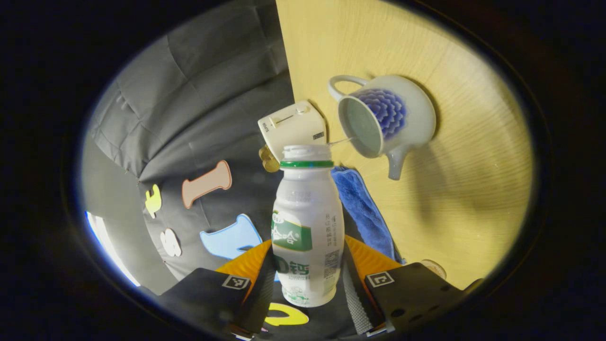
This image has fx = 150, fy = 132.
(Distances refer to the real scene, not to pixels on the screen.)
The spot at pixel 259,250 and the spot at pixel 288,260: distance?
3.0 cm
Going by depth from the camera, is the spot at pixel 202,246 the nearer one relative to the spot at pixel 324,244?
[A] No
[B] Yes
[A]
From where this photo was taken, how far away is the spot at pixel 259,250?
[A] 5.1 cm
[B] 2.4 cm
[C] 11.0 cm
[C]
Tell me the distance from the camera to the spot at pixel 288,260.
[A] 39.7 cm
[B] 19.5 cm
[C] 80.9 cm
[D] 9.6 cm
[D]
